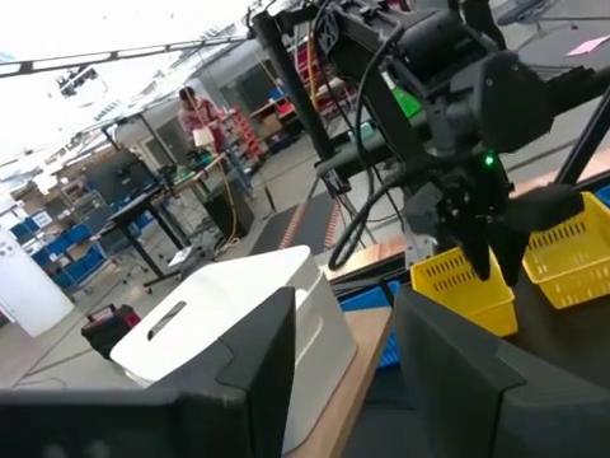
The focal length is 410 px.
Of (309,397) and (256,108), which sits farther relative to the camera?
(256,108)

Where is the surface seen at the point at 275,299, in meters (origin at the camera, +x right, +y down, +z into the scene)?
(-0.007, 0.016, 0.096)

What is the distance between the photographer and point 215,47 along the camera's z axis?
15.380 ft

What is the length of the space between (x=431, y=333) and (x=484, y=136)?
29.9cm

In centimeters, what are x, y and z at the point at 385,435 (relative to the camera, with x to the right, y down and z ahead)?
(8.9, 22.8, 45.0)

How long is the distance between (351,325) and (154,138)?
186.26 inches

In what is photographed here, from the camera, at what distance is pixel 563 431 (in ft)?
0.148

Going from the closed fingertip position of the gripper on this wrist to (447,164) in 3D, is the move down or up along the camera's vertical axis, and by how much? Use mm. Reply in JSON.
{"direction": "up", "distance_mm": 82}

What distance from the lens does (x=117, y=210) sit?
3.961 meters

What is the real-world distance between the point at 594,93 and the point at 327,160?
0.591 metres

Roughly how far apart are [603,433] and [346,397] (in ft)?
0.995

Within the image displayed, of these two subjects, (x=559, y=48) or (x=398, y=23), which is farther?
(x=559, y=48)

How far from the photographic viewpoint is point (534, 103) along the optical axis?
334mm

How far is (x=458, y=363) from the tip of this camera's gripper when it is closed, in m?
0.043

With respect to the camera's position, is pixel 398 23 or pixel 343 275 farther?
pixel 343 275

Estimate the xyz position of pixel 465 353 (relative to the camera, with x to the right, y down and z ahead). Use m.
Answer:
(0.027, 0.021, 0.069)

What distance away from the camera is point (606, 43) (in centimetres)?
90.5

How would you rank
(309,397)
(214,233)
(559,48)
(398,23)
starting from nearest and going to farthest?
1. (309,397)
2. (398,23)
3. (559,48)
4. (214,233)

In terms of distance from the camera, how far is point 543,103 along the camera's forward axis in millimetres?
337

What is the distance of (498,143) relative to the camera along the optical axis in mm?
330

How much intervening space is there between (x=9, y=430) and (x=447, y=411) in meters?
0.066

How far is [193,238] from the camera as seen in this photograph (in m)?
4.436

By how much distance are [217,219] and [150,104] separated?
5.153ft

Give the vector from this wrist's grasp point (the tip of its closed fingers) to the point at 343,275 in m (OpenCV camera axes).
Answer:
(0.063, 0.069, 0.678)

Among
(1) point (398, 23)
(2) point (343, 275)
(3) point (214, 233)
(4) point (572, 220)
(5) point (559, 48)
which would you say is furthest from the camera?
(3) point (214, 233)

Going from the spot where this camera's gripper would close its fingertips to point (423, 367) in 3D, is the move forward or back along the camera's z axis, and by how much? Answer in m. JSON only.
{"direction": "back", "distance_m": 0.026}

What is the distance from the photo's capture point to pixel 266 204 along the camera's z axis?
4.721 meters
